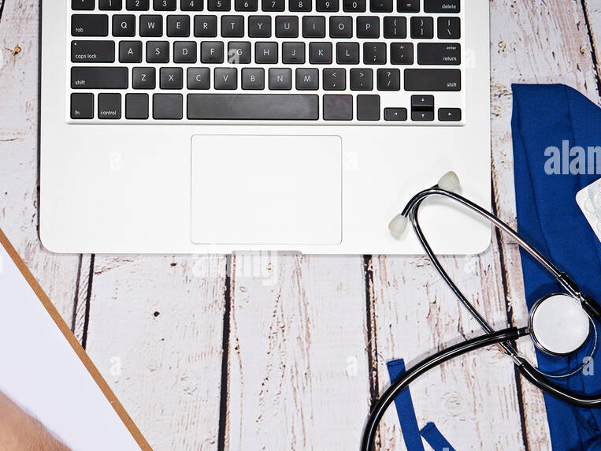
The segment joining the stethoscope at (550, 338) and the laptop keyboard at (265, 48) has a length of 28.2 cm.
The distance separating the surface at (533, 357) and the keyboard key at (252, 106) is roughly 26.6 cm.
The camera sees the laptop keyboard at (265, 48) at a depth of 63.9 cm.
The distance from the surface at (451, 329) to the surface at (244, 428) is 16.4 cm.
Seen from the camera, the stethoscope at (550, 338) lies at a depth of 63.1 cm.
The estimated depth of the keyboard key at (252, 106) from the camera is 63.7 cm.
